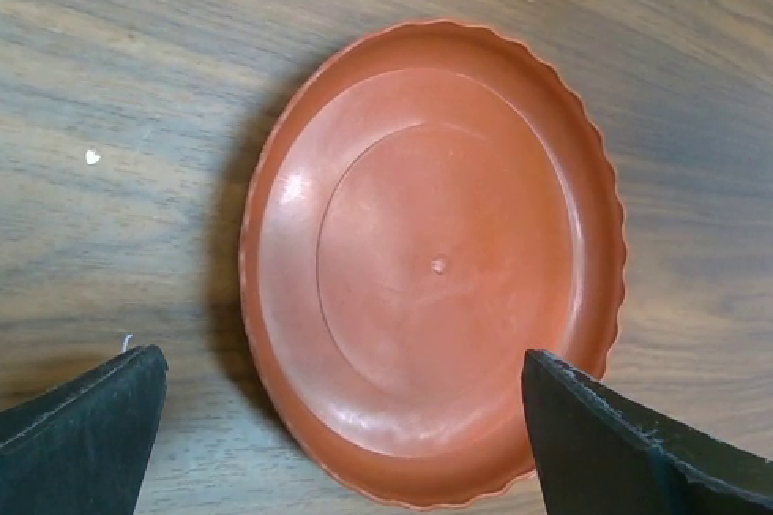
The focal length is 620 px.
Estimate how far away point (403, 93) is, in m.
0.23
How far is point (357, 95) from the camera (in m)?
0.21
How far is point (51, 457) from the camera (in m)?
0.10
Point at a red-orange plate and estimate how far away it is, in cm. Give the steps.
Position in the image: (434, 212)
Edges: (412, 22), (453, 504)
Apparent size = √((453 - 412)² + (504 - 22)²) = 484 px
Physical size ≈ 17.1 cm
Distance from the camera = focal length · physical size / apparent size = 620 · 17.1 / 484 = 21.9 cm
